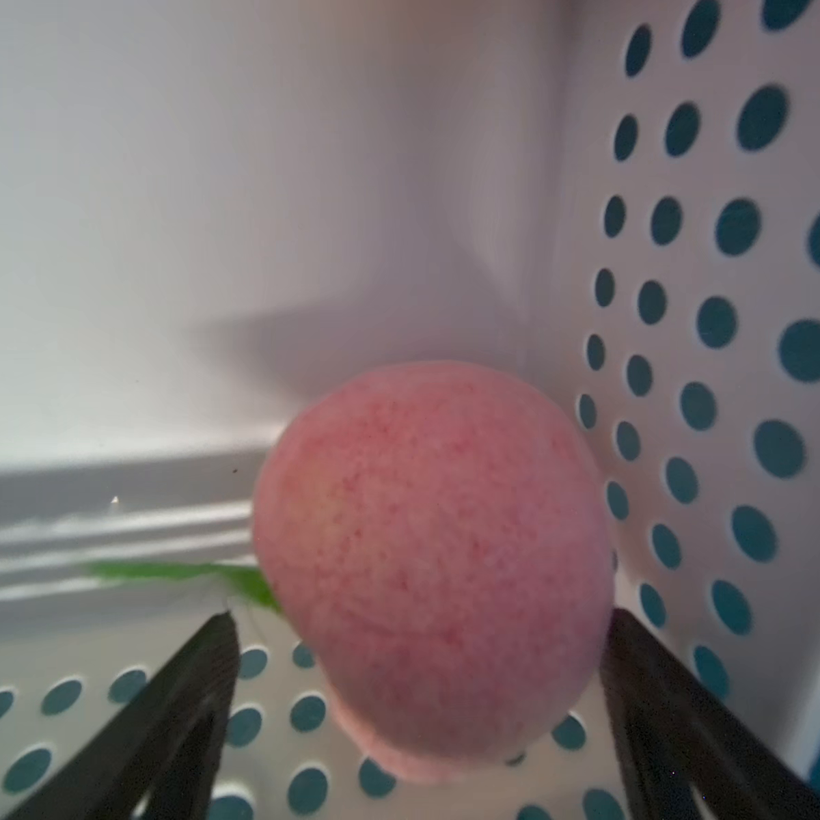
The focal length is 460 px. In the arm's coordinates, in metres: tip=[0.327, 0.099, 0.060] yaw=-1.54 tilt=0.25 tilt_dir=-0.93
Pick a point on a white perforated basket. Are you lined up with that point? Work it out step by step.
White perforated basket: pixel (104, 223)
Where the gripper would land: (379, 517)
Gap right in the image ~ -0.060 m
Gap up in the image ~ 0.078 m
Image right, in the arm's axes = (cos(yaw), sin(yaw)) = (cos(-1.54), sin(-1.54)) = (0.031, -1.000)
Image up, in the arm's axes = (-sin(yaw), cos(yaw)) = (1.000, 0.031)
Move = gap right * image right + gap up * image up = -0.060 * (0.031, -1.000) + 0.078 * (1.000, 0.031) = (0.076, 0.062) m
Target = tip + move = (0.327, 0.099) + (0.076, 0.062) = (0.403, 0.161) m
Distance to move = sqrt(0.076**2 + 0.062**2) = 0.098 m
Lined up (within 0.02 m)? 0.098 >= 0.02, so no
